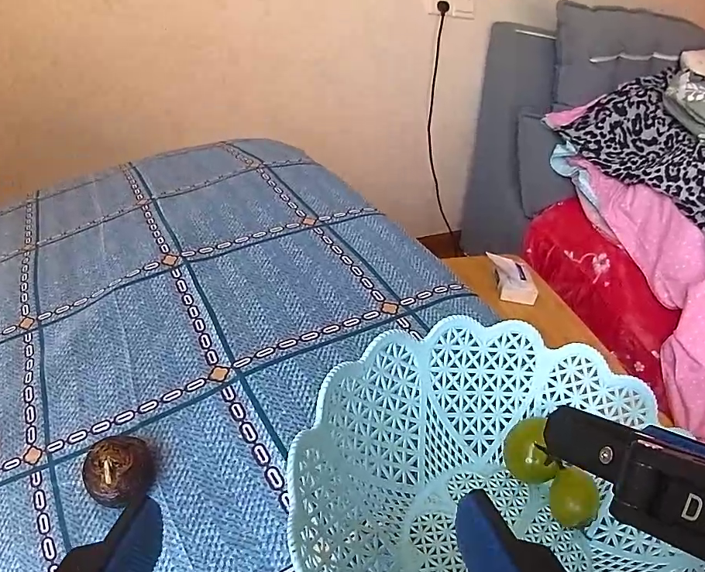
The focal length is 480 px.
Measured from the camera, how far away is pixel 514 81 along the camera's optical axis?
1.367 meters

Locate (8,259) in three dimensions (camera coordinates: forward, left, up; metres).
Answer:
(0.371, 0.324, 0.040)

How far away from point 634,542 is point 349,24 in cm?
128.6

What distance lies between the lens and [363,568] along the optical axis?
6.58 inches

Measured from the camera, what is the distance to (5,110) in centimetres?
84.7

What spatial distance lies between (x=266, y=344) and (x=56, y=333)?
0.529 feet

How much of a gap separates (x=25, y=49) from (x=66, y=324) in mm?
925

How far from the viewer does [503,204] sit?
4.995 ft

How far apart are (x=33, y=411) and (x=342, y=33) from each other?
1.206 meters

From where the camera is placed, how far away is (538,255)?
1.378 metres

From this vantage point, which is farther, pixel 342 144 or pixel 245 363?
pixel 342 144

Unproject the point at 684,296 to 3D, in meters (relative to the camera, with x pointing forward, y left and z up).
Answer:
(0.968, -0.815, 0.015)

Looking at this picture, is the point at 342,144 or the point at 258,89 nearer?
the point at 258,89

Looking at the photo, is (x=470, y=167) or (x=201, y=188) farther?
(x=470, y=167)

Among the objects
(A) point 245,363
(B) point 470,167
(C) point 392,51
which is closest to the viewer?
(A) point 245,363

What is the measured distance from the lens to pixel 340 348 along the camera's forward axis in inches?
11.74

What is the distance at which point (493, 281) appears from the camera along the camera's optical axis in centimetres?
115.4

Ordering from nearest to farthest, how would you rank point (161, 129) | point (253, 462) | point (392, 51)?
point (253, 462) < point (161, 129) < point (392, 51)

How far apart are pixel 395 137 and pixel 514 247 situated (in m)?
0.522

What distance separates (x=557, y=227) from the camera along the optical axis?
4.399ft

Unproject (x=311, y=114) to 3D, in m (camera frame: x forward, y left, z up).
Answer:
(1.263, 0.103, 0.478)

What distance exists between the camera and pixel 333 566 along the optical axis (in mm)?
150

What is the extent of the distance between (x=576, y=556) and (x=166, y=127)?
1.192m
